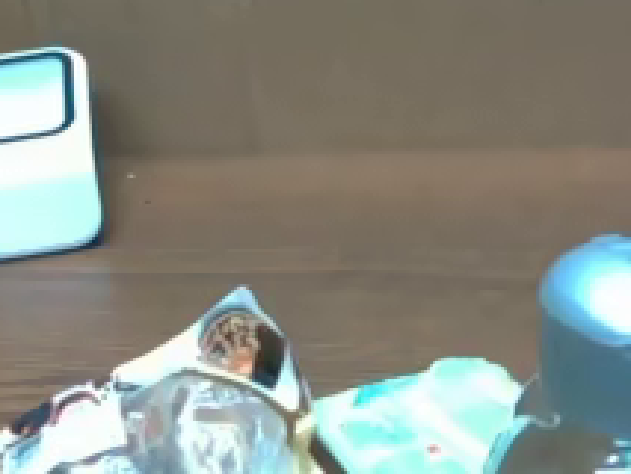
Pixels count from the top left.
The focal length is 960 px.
Query: From the viewpoint of this shot, is the point at column 591, row 42 under 110 centimetres away?
(A) Yes
(B) No
Result: A
Query: From the viewpoint of this shot, is the point at column 457, row 285 under 20 centimetres away?
(A) No
(B) Yes
Result: A
Query: From the viewpoint of this shot, is the point at column 306, row 282 under 24 centimetres away?
(A) Yes
(B) No
Result: B
Query: From the viewpoint of this shot, is the point at column 226, row 122 under 130 centimetres away?
(A) Yes
(B) No
Result: A
Query: From the viewpoint of this shot, is the point at column 276, row 205 under 30 centimetres away?
(A) No
(B) Yes
Result: A
Query: From the viewpoint of this shot, is the point at column 513, row 173 under 100 centimetres away?
(A) No
(B) Yes
Result: B
Query: What is the Euclidean distance between the point at column 457, row 285 and the point at column 306, row 282?
(A) 5 centimetres
(B) 7 centimetres
(C) 3 centimetres
Result: B
